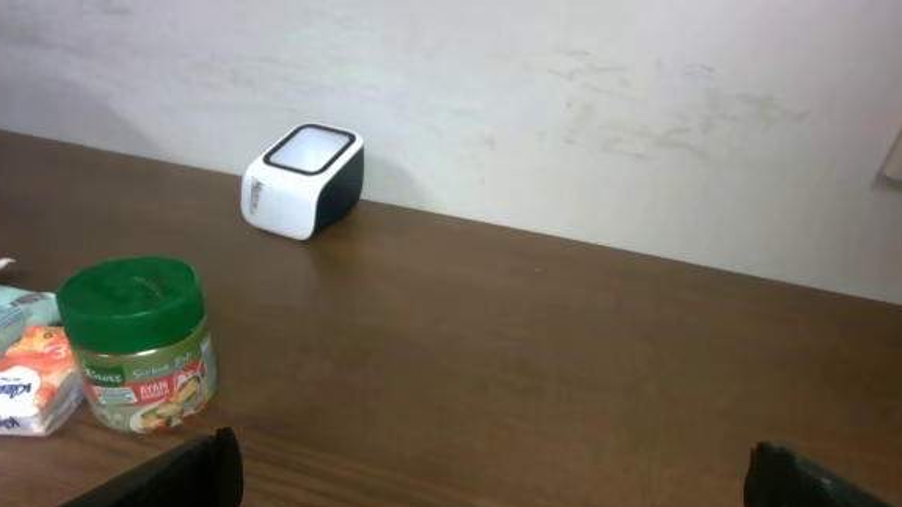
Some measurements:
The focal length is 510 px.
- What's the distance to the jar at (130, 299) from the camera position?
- 26.7 centimeters.
